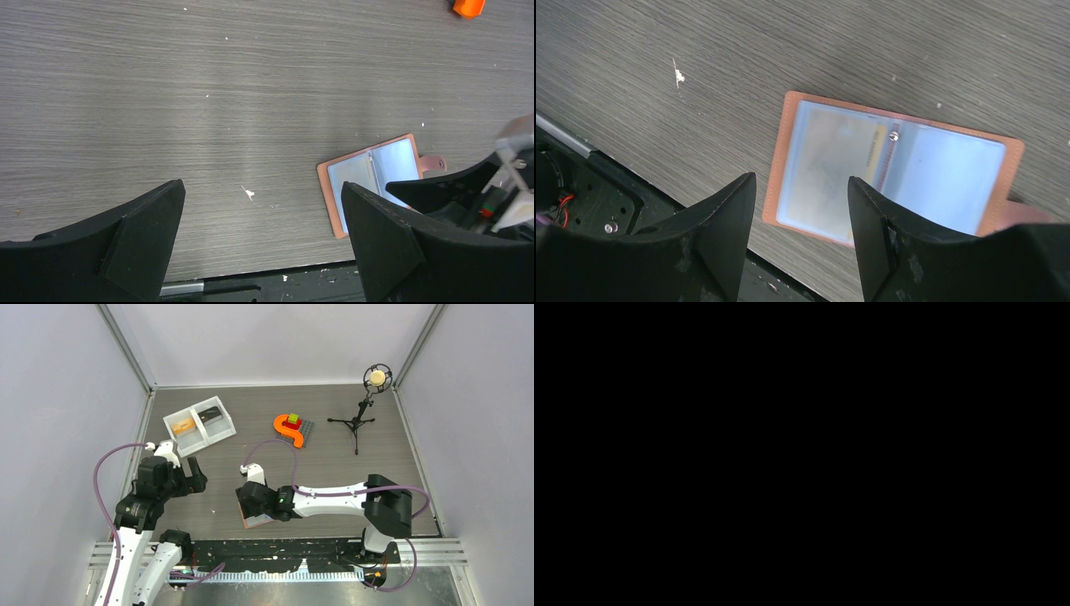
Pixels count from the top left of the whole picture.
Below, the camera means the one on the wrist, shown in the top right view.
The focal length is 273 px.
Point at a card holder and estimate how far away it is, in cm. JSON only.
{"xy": [939, 183], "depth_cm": 18.0}
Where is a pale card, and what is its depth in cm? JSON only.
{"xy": [822, 166], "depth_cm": 19.6}
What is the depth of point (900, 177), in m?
0.18
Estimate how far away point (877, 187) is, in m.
0.19
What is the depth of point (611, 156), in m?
0.25
